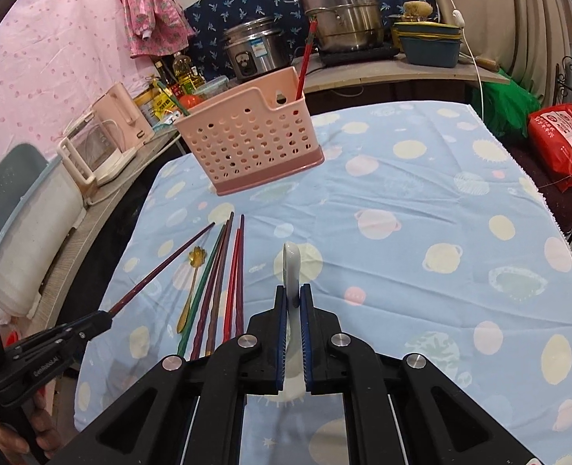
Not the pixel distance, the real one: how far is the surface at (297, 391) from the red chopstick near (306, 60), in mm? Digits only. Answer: 381
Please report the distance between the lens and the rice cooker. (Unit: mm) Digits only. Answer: 737
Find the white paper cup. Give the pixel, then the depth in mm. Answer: not visible
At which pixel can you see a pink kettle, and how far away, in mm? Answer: (108, 139), 562mm
